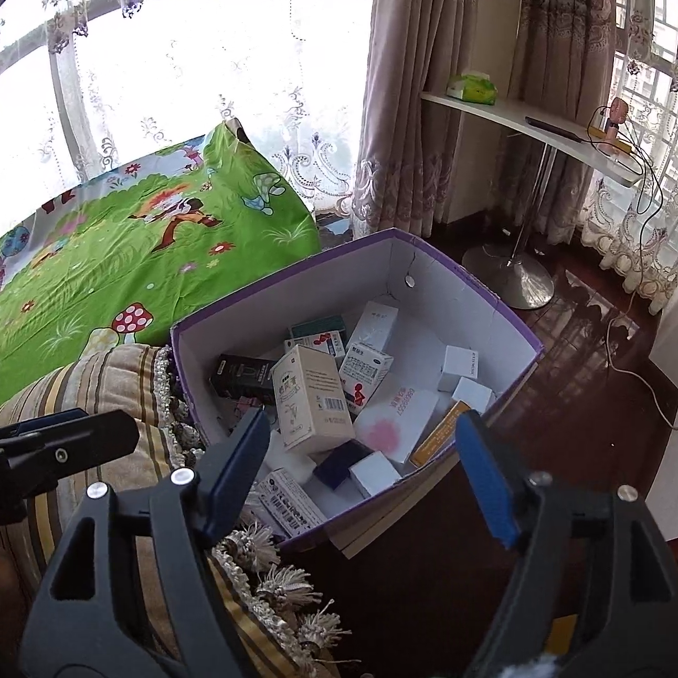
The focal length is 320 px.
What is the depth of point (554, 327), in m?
1.13
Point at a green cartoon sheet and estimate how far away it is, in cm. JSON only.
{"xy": [123, 263], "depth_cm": 38.0}
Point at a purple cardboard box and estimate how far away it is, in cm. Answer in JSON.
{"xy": [495, 310], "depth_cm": 32.9}
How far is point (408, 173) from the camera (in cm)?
102.7
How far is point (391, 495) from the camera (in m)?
0.22
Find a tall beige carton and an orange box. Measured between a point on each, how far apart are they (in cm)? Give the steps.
Tall beige carton: pixel (311, 399), depth ≈ 28.5 cm
Orange box: pixel (437, 433), depth ≈ 29.4 cm
Difference in the image plane ≈ 12.4 cm
Depth difference = 29.4 − 28.5 = 0.9 cm
Total distance = √(difference in the image plane² + depth difference²) = √(12.4² + 0.9²) = 12.4 cm
